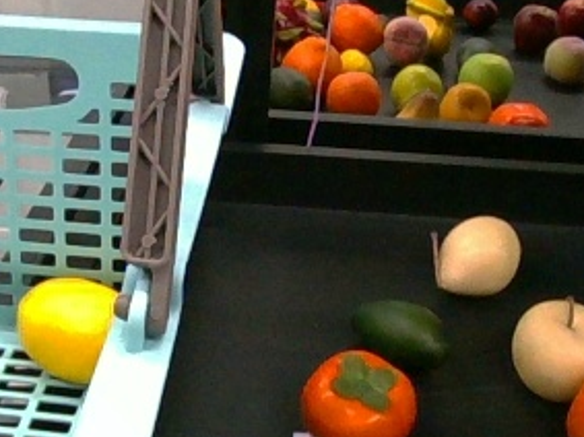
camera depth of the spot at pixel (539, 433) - 26.8 in
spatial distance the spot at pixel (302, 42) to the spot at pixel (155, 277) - 43.5 in
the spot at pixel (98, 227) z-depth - 18.1 in
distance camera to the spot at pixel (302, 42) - 50.1 in
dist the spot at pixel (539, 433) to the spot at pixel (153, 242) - 21.9 in
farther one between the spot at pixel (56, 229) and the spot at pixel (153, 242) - the spot at pixel (56, 229)
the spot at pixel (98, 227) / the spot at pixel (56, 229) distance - 0.9 in
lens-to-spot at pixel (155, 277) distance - 8.1 in
